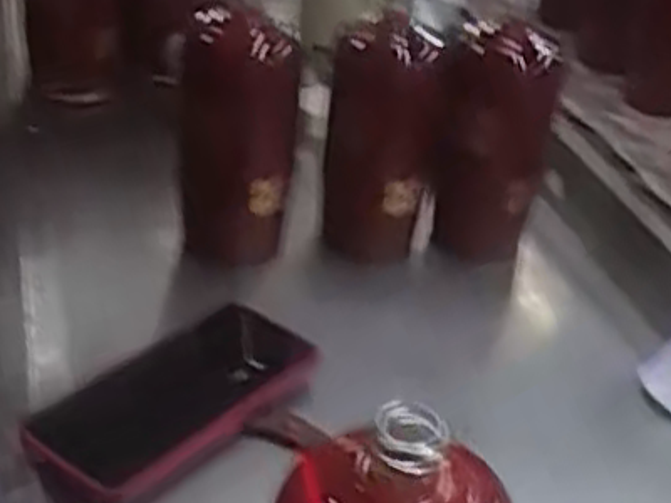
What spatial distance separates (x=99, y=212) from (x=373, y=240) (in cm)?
43.4

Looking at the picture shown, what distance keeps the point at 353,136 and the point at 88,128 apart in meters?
0.312

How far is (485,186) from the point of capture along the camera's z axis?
806 mm

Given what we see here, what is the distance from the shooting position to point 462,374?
76.6 centimetres

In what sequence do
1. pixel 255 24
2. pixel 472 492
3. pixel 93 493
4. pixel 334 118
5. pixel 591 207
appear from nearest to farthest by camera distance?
pixel 472 492 < pixel 93 493 < pixel 255 24 < pixel 334 118 < pixel 591 207

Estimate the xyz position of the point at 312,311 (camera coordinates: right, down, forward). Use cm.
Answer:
(-1.6, 4.2, 75.5)

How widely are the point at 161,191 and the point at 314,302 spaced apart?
1.404 feet

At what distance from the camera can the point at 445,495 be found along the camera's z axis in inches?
13.13

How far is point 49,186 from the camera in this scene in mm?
1133

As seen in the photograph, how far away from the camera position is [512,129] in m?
0.784

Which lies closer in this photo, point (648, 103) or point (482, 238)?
point (482, 238)

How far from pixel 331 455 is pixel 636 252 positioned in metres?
0.695

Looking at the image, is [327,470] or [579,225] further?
[579,225]

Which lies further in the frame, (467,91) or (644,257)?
(644,257)

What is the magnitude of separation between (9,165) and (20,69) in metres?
0.223

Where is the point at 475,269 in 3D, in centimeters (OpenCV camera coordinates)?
(10.8, 1.4, 81.5)

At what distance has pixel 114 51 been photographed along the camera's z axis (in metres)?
0.946

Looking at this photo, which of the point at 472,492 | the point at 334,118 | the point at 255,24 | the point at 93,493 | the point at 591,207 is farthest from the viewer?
the point at 591,207

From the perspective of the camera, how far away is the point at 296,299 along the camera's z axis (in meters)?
0.749

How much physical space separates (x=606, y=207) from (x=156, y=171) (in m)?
0.452

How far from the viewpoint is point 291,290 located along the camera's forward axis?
0.755 m

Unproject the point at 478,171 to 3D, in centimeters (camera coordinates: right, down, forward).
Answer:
(10.8, -6.0, 80.4)

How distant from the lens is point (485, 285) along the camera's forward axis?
0.807 m
